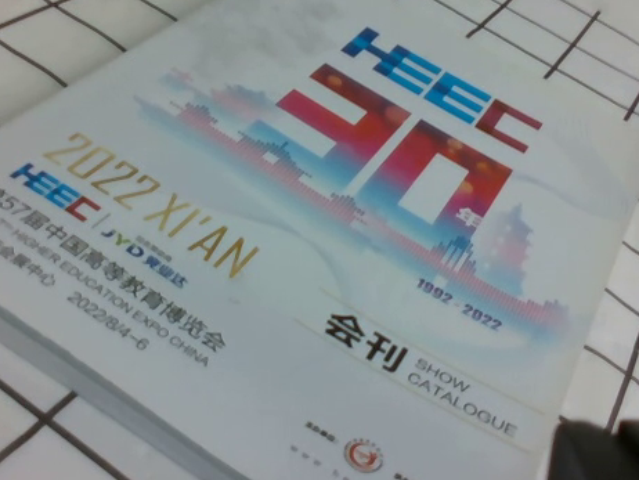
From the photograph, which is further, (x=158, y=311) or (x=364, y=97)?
(x=364, y=97)

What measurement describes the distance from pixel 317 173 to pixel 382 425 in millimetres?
109

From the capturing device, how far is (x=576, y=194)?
383 millimetres

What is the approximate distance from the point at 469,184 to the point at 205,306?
14.6 centimetres

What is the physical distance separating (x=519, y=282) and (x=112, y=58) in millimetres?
182

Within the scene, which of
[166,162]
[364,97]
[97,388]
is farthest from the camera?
[364,97]

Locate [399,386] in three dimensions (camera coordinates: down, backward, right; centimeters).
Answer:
(4.7, -27.1, 2.6)

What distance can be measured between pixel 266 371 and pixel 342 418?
2.7 centimetres

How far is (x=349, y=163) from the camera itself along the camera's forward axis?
338 mm

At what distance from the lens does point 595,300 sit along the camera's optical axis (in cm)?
34.3

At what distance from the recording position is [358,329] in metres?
0.279

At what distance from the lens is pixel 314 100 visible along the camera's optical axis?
0.360m

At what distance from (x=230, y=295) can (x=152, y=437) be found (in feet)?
0.168

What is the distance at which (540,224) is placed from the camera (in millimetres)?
357

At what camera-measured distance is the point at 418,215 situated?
33.0 cm

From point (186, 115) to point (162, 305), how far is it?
9.5 centimetres

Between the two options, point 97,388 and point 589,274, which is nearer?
point 97,388

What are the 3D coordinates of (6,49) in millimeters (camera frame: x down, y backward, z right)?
(-76, -333, -125)

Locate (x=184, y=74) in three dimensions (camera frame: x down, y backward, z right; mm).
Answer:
(-68, -342, -55)

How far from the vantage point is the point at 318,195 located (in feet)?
1.042

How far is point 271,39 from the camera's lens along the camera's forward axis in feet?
1.250

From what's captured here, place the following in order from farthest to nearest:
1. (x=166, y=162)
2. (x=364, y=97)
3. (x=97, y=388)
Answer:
(x=364, y=97) → (x=166, y=162) → (x=97, y=388)

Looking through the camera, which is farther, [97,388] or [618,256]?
[618,256]
